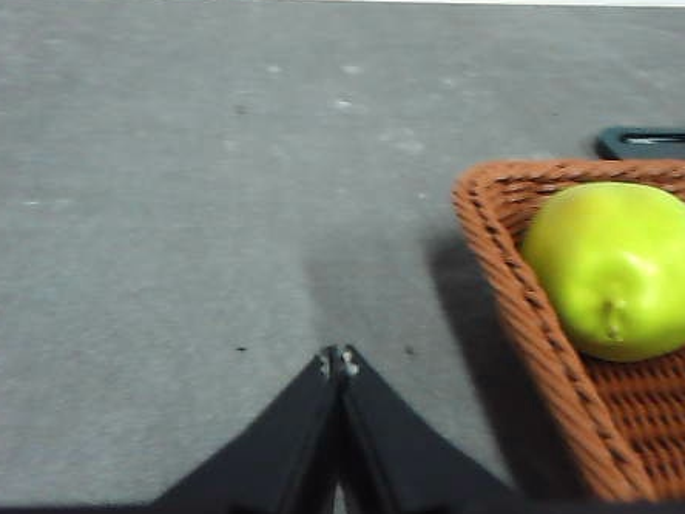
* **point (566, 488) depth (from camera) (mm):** 260
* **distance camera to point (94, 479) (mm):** 251
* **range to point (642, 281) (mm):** 248
